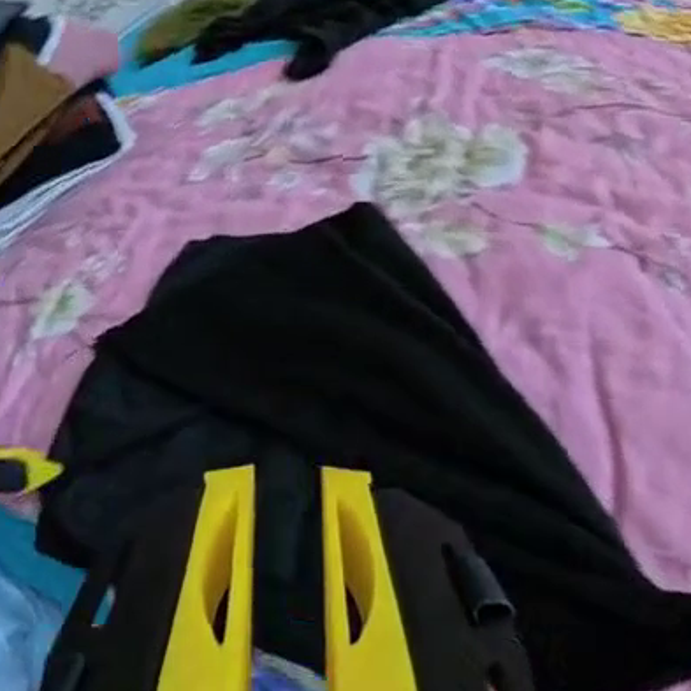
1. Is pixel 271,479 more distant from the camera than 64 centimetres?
No.
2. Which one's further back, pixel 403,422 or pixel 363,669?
Pixel 403,422.
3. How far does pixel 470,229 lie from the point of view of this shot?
About 39.6 centimetres.
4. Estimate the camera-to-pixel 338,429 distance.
About 29.2 centimetres.
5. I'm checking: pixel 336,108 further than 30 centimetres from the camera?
Yes.
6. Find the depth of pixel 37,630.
About 36.5 centimetres.
